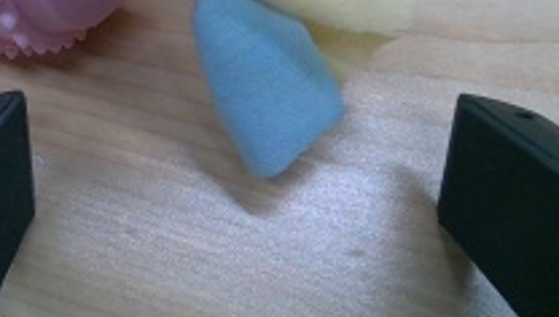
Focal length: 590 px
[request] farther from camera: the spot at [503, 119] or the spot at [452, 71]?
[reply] spot at [452, 71]
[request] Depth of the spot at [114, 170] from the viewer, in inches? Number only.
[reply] 4.1
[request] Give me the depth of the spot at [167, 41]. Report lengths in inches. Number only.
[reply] 4.6
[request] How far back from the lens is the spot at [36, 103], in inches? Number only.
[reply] 4.2
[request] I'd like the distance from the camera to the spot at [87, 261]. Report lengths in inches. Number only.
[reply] 3.8
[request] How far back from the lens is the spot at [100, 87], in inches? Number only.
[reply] 4.3
